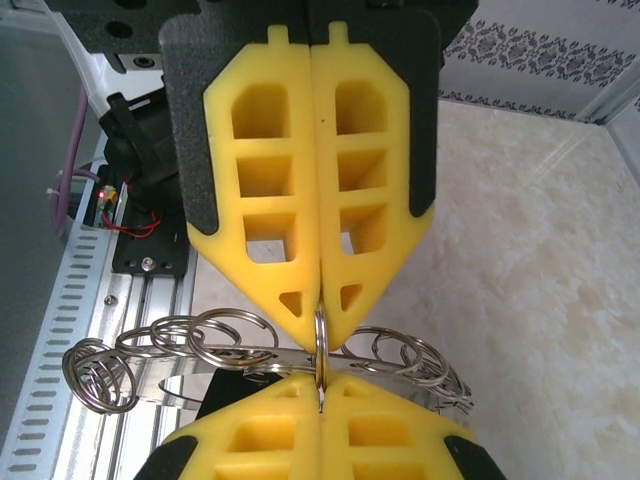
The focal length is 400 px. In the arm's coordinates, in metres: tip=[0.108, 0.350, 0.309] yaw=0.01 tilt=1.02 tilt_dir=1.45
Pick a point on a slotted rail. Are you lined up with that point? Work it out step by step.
Slotted rail: pixel (71, 300)
Where the gripper would land if lowered vertically: (246, 461)
Gap right in the picture: about -0.179 m
Gap up in the picture: about 0.132 m
Picture right, in the arm's axes = (cos(yaw), sin(yaw)) = (cos(0.01), sin(0.01)) = (1.000, 0.010)
Picture up, in the arm's axes = (-sin(yaw), cos(yaw)) = (-0.010, 1.000)
Move = gap right * picture right + gap up * picture up = -0.179 * (1.000, 0.010) + 0.132 * (-0.010, 1.000) = (-0.180, 0.130) m
Goal = tip + move = (0.108, 0.350) + (-0.180, 0.130) = (-0.072, 0.480) m
Distance to move = sqrt((-0.180)^2 + 0.130^2) = 0.222 m
Lined up (within 0.02 m)? 0.222 >= 0.02, so no
